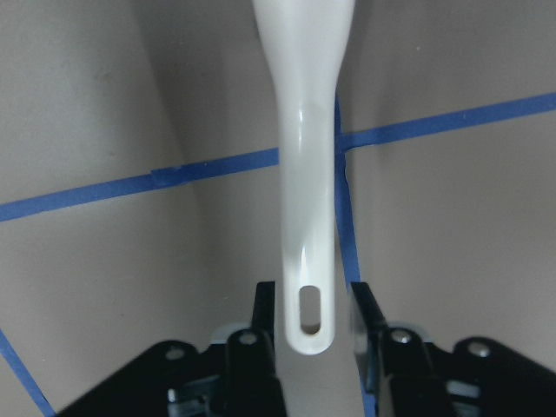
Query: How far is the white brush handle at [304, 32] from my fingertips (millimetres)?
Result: 100 mm
